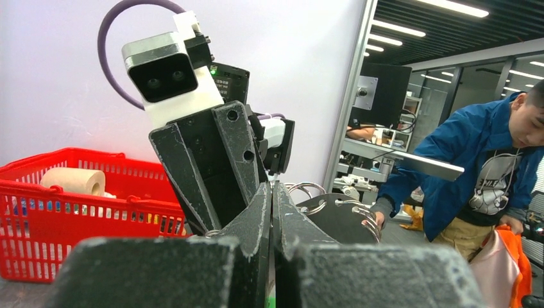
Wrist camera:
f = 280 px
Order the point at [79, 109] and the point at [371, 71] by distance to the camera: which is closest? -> point at [79, 109]
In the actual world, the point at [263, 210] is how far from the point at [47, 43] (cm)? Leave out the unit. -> 98.6
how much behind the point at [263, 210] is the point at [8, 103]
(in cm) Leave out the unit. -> 69.6
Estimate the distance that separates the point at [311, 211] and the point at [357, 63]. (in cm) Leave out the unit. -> 79.2
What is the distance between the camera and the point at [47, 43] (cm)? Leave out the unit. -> 77.3
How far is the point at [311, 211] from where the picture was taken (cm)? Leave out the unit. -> 14.9
